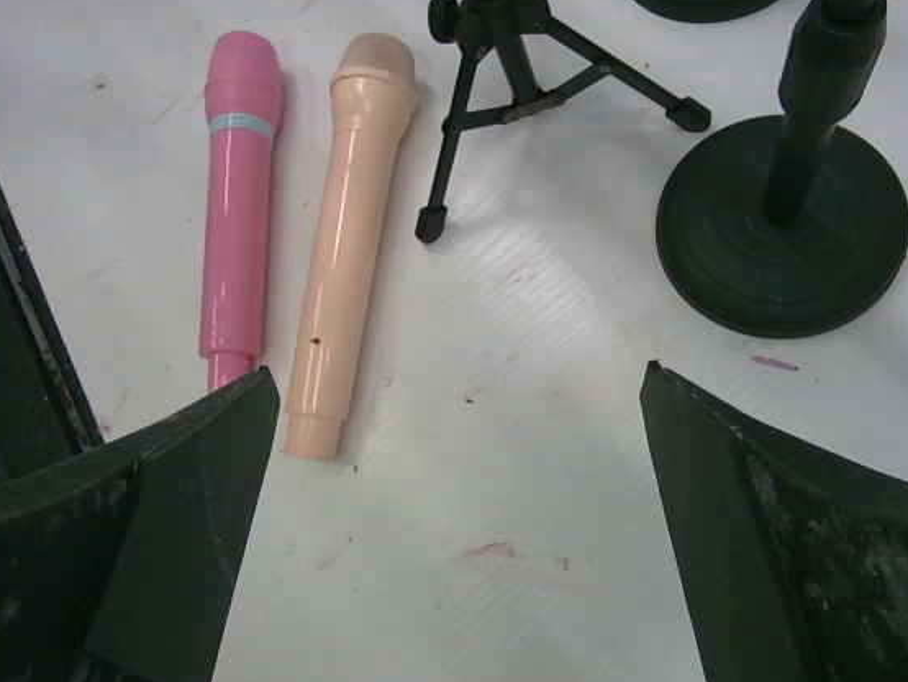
How far is the tripod leg at x=435, y=213 from my fingertips? [inches] -> 7.9
How far is the pink microphone at x=245, y=86 from my fingertips? [inches] -> 11.9
How far is the black knob at x=441, y=7 from my fingertips? [inches] -> 7.6
How far is the peach microphone at x=372, y=82 from my fingertips? [inches] -> 9.6
